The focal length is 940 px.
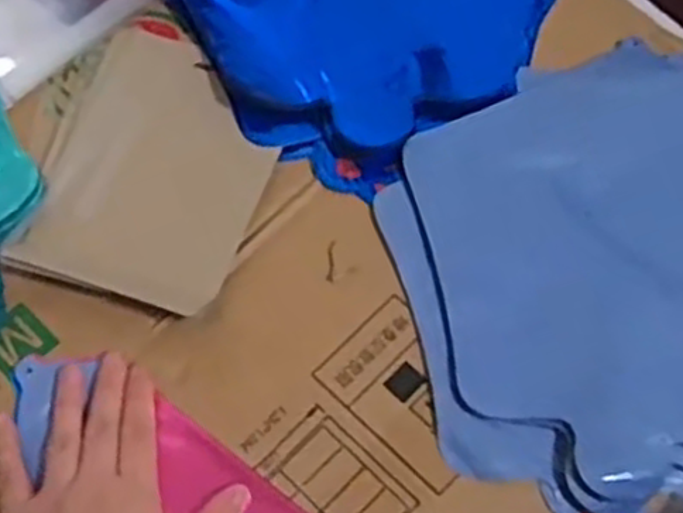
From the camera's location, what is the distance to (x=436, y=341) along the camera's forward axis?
19.67 inches

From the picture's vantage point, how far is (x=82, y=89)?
0.554 m

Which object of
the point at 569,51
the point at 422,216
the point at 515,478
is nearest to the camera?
the point at 515,478

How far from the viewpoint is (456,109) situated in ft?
1.841

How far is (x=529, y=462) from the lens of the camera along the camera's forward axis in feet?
1.566

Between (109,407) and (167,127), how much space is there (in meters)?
0.171

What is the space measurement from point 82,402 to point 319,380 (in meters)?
0.123

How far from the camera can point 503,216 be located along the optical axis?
526 millimetres

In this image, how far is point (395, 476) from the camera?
1.546ft

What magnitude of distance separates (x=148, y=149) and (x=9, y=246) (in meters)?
0.097

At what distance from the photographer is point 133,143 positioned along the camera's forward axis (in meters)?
0.538

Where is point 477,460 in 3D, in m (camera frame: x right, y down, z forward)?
(0.069, 0.103, 0.477)

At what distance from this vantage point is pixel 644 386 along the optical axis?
0.491 metres

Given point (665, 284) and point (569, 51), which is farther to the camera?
point (569, 51)

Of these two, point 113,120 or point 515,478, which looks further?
point 113,120

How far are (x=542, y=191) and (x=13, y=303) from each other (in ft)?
0.974

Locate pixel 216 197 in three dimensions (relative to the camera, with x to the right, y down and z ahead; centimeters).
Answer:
(-7.0, -3.3, 52.4)

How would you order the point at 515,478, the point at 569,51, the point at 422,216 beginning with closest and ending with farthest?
the point at 515,478
the point at 422,216
the point at 569,51

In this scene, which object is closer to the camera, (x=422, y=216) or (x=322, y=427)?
(x=322, y=427)

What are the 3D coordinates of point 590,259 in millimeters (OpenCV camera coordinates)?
(133, 2, 519)

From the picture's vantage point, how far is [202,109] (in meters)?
0.548

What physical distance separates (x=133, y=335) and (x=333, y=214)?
0.426 ft

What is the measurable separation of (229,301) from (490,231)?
147mm
